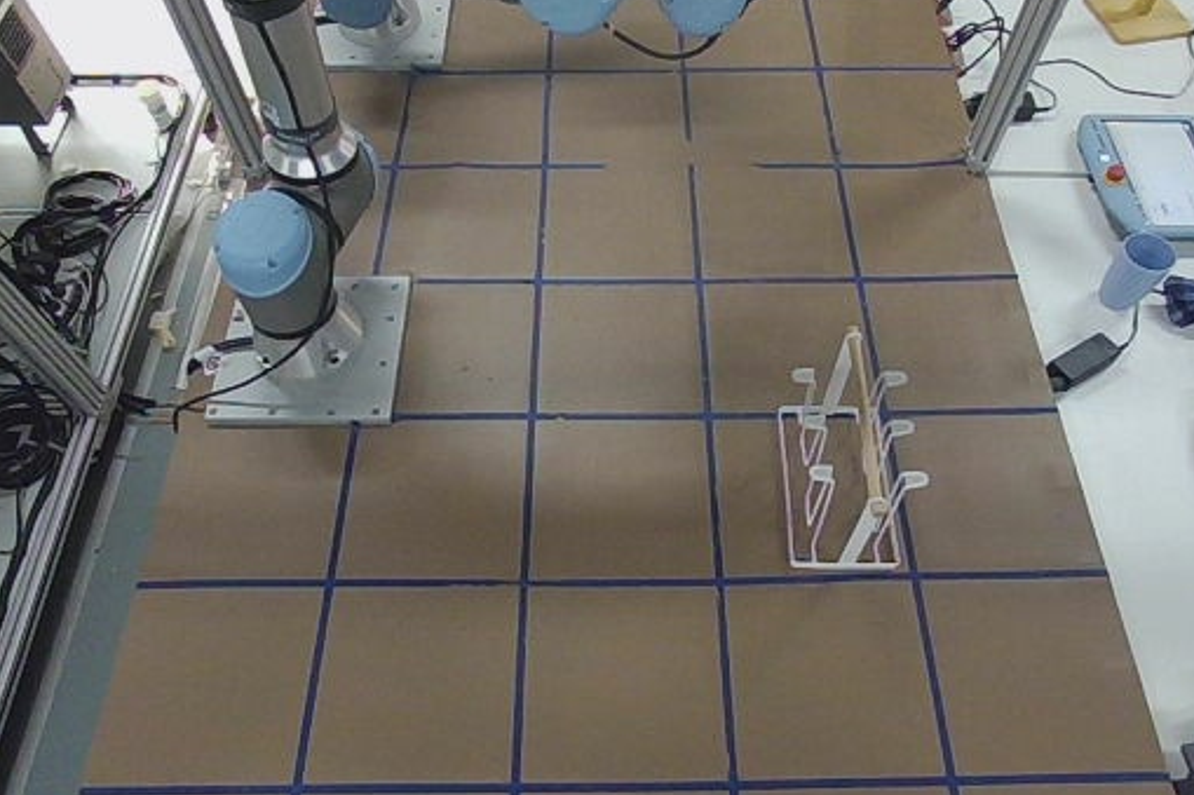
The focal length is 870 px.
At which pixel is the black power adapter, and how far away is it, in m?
(1063, 369), 1.281 m
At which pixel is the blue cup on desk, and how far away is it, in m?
(1138, 261), 1.295 m
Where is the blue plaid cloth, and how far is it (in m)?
(1190, 301), 1.332 m
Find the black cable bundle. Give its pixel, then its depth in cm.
(12, 437), 199.7 cm
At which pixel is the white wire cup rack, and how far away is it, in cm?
(843, 493), 111.6 cm
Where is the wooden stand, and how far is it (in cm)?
(1138, 12), 171.9 cm
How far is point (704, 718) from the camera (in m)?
0.981
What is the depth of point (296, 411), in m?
1.177
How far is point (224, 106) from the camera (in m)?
1.271
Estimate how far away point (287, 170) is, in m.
1.058
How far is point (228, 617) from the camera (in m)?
1.039
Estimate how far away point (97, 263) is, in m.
2.160
